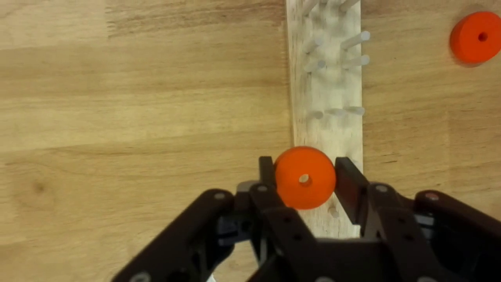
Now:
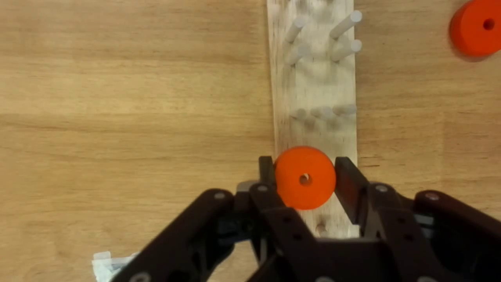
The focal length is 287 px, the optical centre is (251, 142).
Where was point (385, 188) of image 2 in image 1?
on the gripper
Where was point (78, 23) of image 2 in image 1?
[134, 63]
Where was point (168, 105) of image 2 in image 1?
[216, 126]
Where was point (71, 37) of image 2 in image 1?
[129, 75]
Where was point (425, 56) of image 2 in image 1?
[430, 66]
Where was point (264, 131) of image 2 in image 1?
[298, 140]
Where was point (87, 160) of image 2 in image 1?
[150, 178]
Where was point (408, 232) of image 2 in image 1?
on the gripper
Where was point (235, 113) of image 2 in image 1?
[272, 128]
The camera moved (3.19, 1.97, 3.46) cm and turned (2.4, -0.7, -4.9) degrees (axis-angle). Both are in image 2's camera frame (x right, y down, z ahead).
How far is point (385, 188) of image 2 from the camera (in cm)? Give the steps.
Match in image 1: it moves with the camera, so can't triangulate
Depth by eye ≈ 12.6 cm
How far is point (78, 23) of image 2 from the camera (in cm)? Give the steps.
Match in image 1: (134, 63)
Lens distortion: small
Corrected for the turn = (134, 63) rotated by (-2.4, 0.7, 4.9) degrees = (146, 67)
Shift in x = 146 - 78 = 68 px
Pixels from centre = 146 - 251 = -105 px
Depth = (focal length · move right - pixels from centre · move ahead) / shift = (287 · 3.19 - (-105) · 3.46) / 68 = (915.53 - (-363.3)) / 68 = 1278.83 / 68 = 18.8 cm
